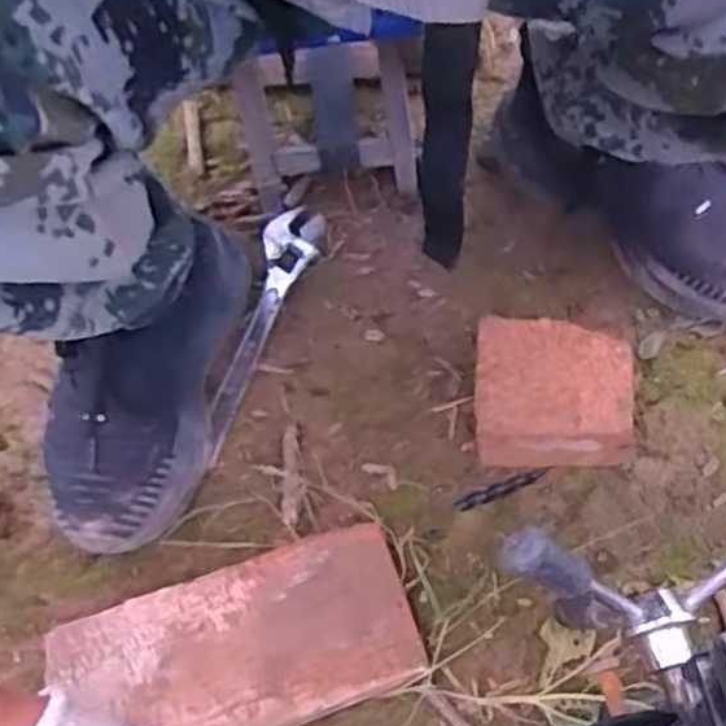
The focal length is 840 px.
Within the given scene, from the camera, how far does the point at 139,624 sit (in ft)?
1.869

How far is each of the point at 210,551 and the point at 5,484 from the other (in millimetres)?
180

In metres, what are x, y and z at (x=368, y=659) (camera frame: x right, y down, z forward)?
(0.004, 0.198, 0.544)

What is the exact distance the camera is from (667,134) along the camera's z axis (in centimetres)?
51.0

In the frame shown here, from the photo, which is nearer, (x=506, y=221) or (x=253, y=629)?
(x=253, y=629)

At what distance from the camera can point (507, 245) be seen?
731 mm

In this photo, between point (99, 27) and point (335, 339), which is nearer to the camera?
point (99, 27)

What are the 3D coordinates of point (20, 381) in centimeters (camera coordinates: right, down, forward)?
(-27.2, 2.1, 74.0)

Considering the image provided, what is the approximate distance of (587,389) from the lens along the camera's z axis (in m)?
0.588

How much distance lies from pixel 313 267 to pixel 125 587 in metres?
0.302

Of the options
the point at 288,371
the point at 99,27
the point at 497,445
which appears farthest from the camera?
the point at 288,371

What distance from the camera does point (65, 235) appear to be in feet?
1.250

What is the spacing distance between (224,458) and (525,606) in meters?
0.258

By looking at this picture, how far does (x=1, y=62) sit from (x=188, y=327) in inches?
14.84

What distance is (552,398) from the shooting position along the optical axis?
1.936 ft

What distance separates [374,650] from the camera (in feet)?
1.791

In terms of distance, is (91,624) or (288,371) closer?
(91,624)

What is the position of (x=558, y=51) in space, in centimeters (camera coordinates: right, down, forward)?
(13.9, -21.3, 60.8)

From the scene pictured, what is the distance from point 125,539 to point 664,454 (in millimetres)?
390

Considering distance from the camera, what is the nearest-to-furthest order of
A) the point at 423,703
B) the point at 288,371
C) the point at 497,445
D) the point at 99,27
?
the point at 99,27, the point at 423,703, the point at 497,445, the point at 288,371

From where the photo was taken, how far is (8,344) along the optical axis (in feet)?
2.519

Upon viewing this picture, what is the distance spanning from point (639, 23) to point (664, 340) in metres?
0.292

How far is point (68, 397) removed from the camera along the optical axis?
641 millimetres
